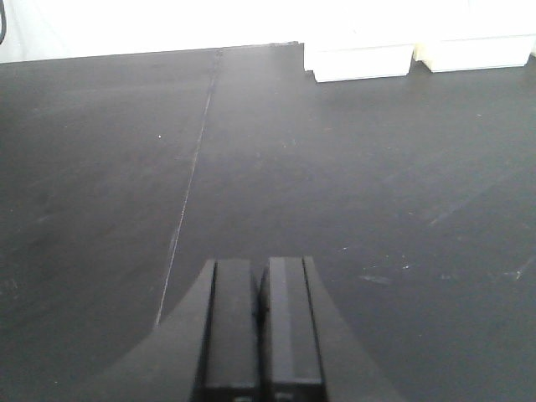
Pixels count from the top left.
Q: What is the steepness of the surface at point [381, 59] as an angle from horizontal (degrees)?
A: 77 deg
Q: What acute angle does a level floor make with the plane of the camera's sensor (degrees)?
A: 52 deg
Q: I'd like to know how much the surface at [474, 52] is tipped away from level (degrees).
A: 75 deg
